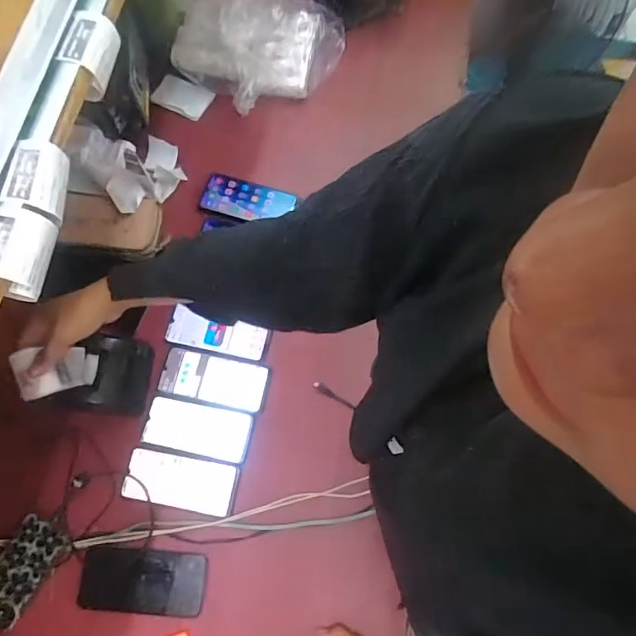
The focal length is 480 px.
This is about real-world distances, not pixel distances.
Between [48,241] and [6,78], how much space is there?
0.13 m

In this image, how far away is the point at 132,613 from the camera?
2.128 feet

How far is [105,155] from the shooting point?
823mm

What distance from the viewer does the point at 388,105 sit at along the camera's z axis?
3.314ft

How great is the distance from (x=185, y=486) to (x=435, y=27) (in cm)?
101.0

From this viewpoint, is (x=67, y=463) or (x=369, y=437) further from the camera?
(x=67, y=463)

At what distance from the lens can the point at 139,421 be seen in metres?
0.73

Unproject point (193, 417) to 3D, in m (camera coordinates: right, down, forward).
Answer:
(-0.190, 0.153, 0.727)

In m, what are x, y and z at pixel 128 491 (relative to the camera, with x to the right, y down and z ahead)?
(-0.277, 0.254, 0.696)

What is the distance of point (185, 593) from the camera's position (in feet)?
2.17

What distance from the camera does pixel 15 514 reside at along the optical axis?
26.41 inches

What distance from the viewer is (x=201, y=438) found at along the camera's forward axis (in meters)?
0.72

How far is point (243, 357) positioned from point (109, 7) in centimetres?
47.5

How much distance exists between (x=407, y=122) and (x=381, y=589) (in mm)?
874

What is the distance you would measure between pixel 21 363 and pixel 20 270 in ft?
0.77

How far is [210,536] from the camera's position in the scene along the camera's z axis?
68.0cm

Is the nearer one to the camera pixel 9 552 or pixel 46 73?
pixel 46 73

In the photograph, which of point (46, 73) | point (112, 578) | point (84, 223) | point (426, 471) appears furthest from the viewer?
point (84, 223)

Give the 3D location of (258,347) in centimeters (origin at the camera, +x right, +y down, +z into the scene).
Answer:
(-9.4, 4.8, 75.5)

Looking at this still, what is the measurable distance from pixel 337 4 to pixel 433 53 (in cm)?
24.5

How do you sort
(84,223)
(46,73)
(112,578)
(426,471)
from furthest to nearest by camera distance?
(84,223) → (112,578) → (426,471) → (46,73)

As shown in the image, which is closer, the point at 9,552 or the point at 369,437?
the point at 369,437

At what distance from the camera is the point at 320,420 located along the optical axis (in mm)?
723
